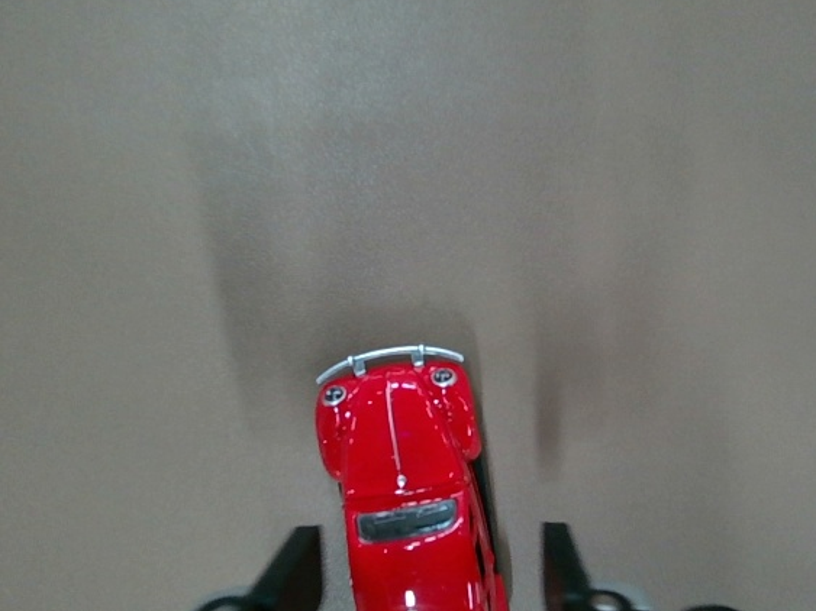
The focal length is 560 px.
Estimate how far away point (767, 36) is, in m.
0.17
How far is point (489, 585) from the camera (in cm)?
15.4
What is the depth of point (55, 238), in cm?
16.1
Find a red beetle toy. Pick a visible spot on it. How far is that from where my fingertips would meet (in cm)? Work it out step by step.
Where the fingertips would meet: at (433, 550), depth ≈ 16.4 cm
Red beetle toy: at (397, 432), depth ≈ 14.9 cm
Forward = object depth − fingertip depth = 14.9 − 16.4 = -1.5 cm
Right of the fingertips ≈ -0.8 cm
Down from the fingertips ≈ -3.7 cm
Distance = √(forward² + right² + down²) = √((-1.5)² + (-0.8)² + (-3.7)²) = 4.1 cm
